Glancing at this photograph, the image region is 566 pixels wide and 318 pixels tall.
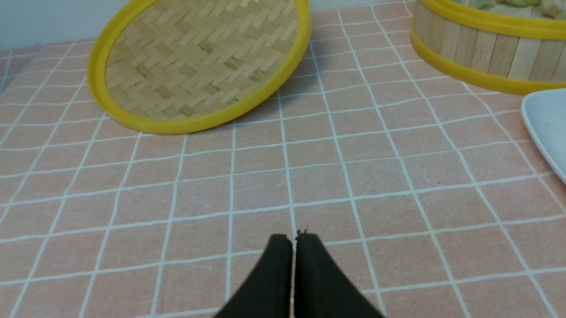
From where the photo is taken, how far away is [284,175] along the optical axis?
0.337 metres

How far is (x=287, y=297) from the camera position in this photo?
0.091 metres

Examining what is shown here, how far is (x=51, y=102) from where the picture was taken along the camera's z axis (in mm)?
459

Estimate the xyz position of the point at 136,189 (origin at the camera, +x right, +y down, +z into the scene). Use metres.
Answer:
(-0.125, 0.022, 0.339)

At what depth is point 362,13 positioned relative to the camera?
56.3 cm

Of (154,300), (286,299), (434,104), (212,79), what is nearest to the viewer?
(286,299)

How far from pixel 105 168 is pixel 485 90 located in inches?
14.69

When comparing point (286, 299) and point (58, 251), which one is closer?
point (286, 299)

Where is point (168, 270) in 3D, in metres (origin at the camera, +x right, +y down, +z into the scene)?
(-0.080, 0.074, 0.277)

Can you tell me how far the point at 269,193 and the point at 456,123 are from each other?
185 mm

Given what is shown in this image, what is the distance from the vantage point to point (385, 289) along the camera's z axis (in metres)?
0.251

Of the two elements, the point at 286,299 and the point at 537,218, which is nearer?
the point at 286,299

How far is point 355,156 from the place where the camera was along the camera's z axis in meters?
0.346

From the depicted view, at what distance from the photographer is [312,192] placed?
0.318m

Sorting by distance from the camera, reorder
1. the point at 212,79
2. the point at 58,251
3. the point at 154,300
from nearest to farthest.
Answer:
the point at 154,300, the point at 58,251, the point at 212,79

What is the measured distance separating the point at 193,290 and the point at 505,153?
267 millimetres

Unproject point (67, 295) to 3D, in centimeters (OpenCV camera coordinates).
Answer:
(-14.5, 8.8, 26.8)

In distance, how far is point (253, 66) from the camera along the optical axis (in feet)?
1.405

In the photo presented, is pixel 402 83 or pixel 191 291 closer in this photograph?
pixel 191 291

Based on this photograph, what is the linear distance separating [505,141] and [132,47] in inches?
16.52

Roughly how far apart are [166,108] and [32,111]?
16.2 centimetres

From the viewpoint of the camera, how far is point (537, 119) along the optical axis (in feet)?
1.095

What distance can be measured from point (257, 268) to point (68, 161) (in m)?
0.345
